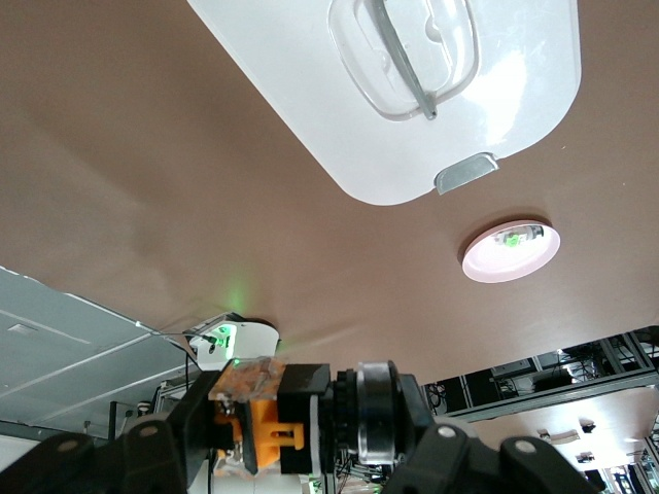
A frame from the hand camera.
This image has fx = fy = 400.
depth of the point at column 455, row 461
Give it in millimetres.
98 mm
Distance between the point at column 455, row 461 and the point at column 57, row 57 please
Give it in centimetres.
54.4 cm
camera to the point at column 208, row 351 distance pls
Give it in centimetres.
94.1 cm
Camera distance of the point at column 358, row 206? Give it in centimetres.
65.6 cm
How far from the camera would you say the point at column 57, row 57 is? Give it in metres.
0.435 m
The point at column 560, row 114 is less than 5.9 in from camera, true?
no
